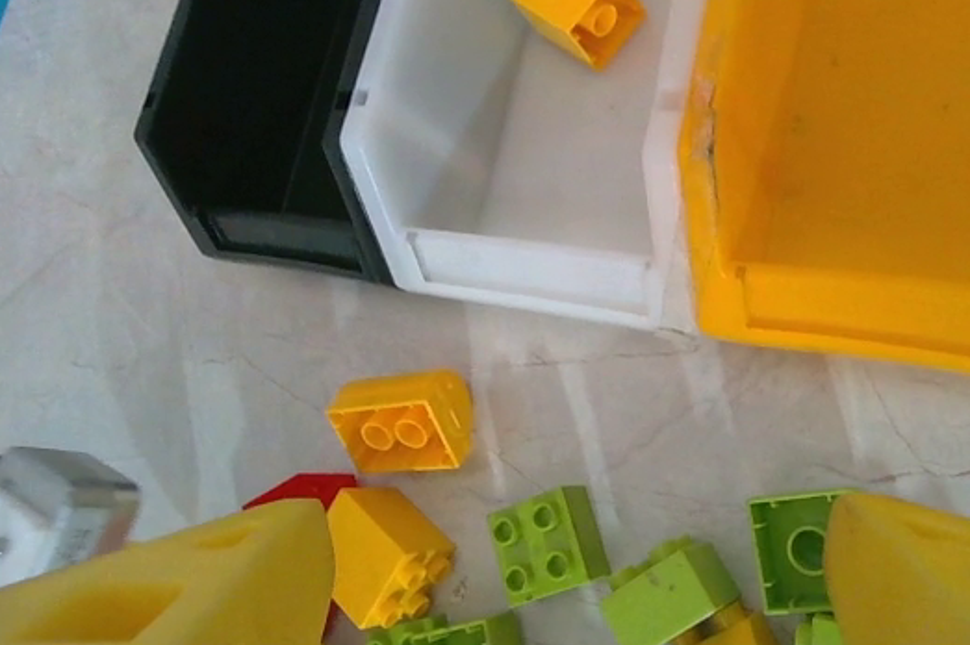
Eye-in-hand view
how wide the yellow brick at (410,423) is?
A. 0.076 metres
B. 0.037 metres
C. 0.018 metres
B. 0.037 metres
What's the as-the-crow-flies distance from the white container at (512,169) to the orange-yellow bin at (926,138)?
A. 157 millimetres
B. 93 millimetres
A. 157 millimetres
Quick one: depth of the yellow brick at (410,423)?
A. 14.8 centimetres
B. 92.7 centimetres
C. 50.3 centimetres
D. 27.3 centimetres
D. 27.3 centimetres
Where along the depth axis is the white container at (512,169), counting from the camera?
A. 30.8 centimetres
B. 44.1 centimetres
A. 30.8 centimetres
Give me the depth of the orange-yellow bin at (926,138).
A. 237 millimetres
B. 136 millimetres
A. 237 millimetres
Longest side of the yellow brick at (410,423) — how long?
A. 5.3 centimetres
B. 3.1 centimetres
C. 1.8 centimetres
A. 5.3 centimetres
